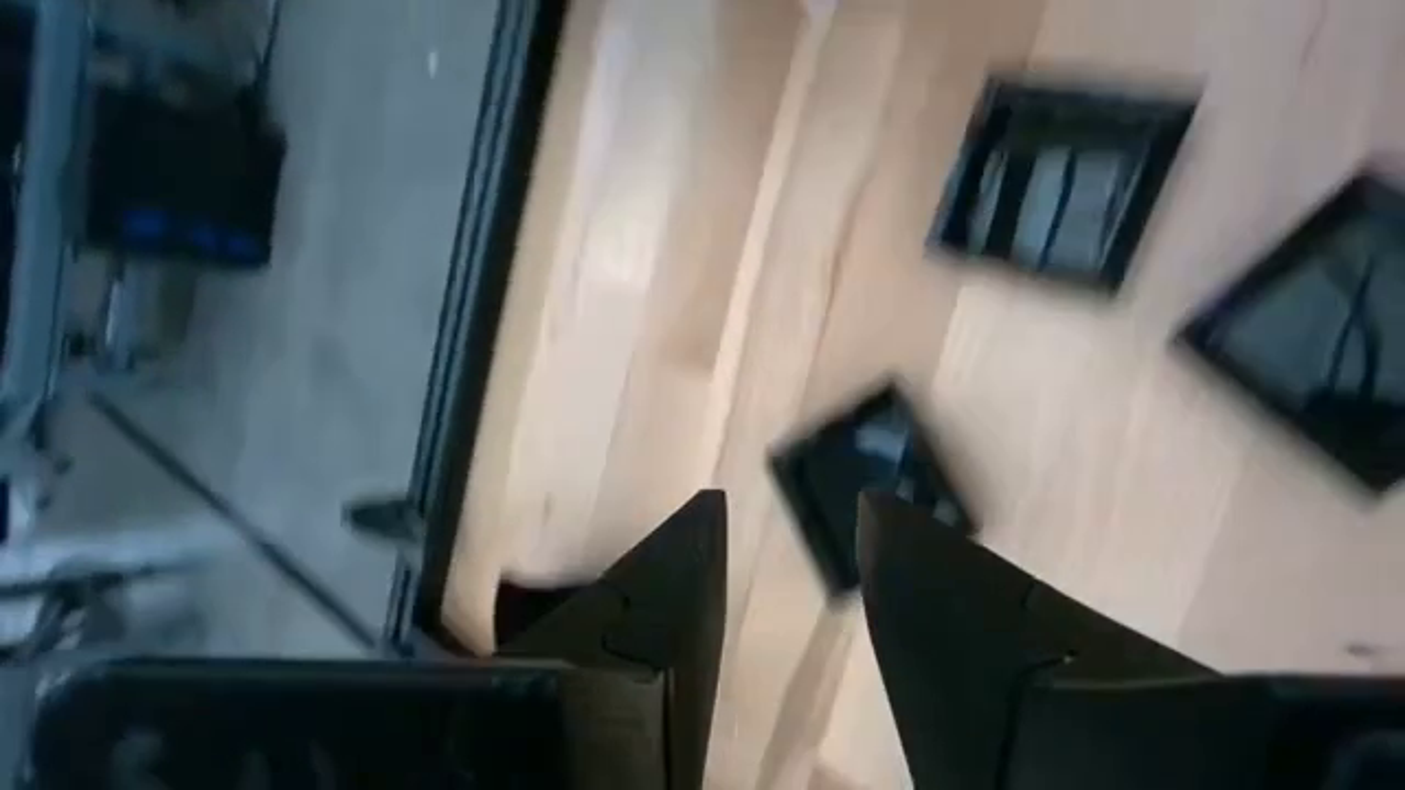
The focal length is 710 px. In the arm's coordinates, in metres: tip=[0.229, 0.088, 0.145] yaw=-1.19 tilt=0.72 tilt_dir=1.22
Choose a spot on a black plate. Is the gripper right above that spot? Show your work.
Black plate: pixel (1300, 332)
Where the gripper would land: (1000, 499)
Error right in the picture ≈ 0.085 m
Error up in the picture ≈ 0.047 m
Picture right, in the arm's axes = (cos(yaw), sin(yaw)) = (cos(-1.19), sin(-1.19)) = (0.372, -0.928)
Picture up, in the arm's axes = (-sin(yaw), cos(yaw)) = (0.928, 0.372)
Move = error right × picture right + error up × picture up = 0.085 × (0.372, -0.928) + 0.047 × (0.928, 0.372) = (0.075, -0.061) m
New position = tip + move = (0.229, 0.088) + (0.075, -0.061) = (0.304, 0.027) m
Length of the move = √(0.075² + (-0.061)²) = 0.097 m
Lined up (within 0.02 m)? 0.097 ≥ 0.02, so no
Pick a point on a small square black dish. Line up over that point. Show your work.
Small square black dish: pixel (1070, 145)
Where the gripper would land: (1000, 499)
Error right in the picture ≈ 0.030 m
Error up in the picture ≈ 0.115 m
Picture right, in the arm's axes = (cos(yaw), sin(yaw)) = (cos(-1.19), sin(-1.19)) = (0.372, -0.928)
Picture up, in the arm's axes = (-sin(yaw), cos(yaw)) = (0.928, 0.372)
Move = error right × picture right + error up × picture up = 0.030 × (0.372, -0.928) + 0.115 × (0.928, 0.372) = (0.118, 0.015) m
New position = tip + move = (0.229, 0.088) + (0.118, 0.015) = (0.347, 0.103) m
Length of the move = √(0.118² + 0.015²) = 0.119 m
Lined up before moving (within 0.02 m)? 0.119 ≥ 0.02, so no
